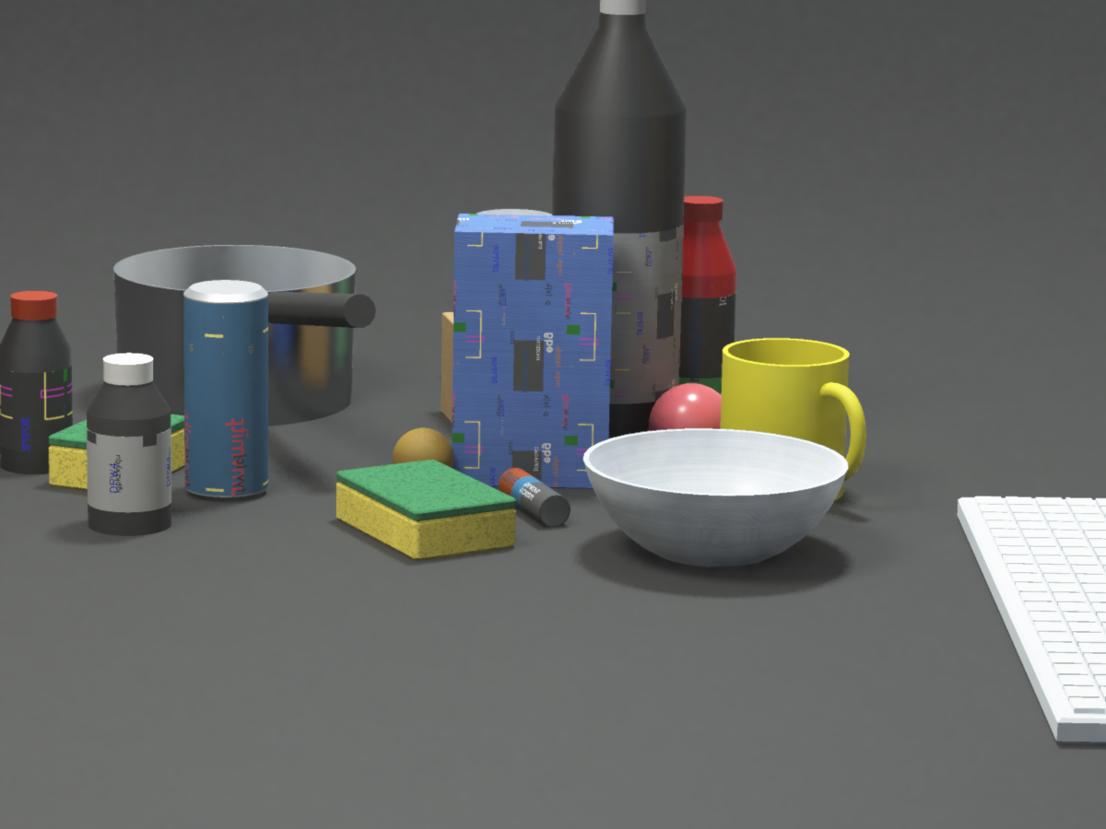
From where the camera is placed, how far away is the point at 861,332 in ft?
8.968

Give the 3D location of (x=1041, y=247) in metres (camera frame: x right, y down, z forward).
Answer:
(0.433, -0.148, 3.093)

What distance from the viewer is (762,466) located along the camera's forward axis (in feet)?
7.136

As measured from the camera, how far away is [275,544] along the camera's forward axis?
2118 mm

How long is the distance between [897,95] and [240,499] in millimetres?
1892

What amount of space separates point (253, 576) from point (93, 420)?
15.5 centimetres

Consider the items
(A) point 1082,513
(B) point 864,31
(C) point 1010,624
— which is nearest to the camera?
(C) point 1010,624

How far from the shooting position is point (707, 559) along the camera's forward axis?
2074 millimetres

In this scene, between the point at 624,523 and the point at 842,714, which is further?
the point at 624,523

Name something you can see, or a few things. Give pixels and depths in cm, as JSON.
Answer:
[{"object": "box", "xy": [531, 344], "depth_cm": 223.6}, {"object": "bottle", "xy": [33, 383], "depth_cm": 225.3}]

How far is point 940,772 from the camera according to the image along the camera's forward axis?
1742 millimetres

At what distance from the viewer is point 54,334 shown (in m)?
2.258

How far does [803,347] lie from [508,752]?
59.2 centimetres

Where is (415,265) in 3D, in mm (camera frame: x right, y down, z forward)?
(-117, -126, 2958)

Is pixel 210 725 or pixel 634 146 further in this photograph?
pixel 634 146

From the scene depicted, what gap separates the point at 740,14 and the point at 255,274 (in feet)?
7.211

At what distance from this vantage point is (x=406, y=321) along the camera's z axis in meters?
2.744

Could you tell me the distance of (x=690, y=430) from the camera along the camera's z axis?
2.184 m
